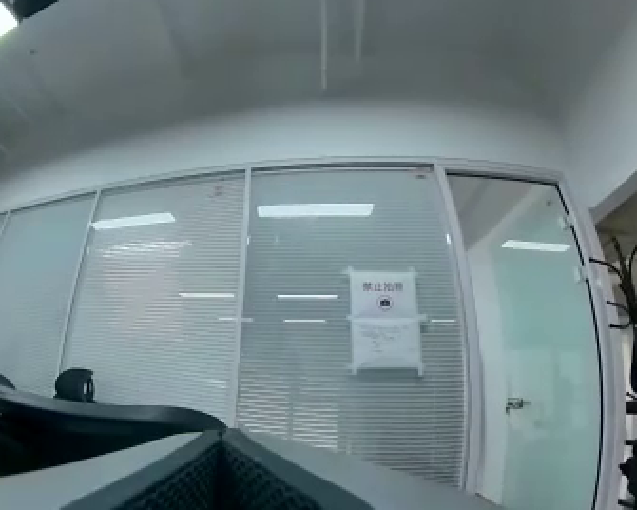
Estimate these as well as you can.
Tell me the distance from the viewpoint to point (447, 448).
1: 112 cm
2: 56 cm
1: 112 cm

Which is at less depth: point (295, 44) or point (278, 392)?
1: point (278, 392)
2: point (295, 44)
1: point (278, 392)

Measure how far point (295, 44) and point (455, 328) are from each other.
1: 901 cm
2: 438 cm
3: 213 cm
3: 213 cm

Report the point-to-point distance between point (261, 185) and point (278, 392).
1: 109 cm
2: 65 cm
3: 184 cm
1: 109 cm

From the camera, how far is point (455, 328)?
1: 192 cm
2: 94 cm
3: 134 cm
3: 134 cm

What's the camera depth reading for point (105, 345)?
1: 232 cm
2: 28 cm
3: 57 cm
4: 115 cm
4: 115 cm

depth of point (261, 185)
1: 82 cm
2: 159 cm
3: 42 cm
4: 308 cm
2: 159 cm

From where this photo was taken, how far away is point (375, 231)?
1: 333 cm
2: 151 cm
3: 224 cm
2: 151 cm

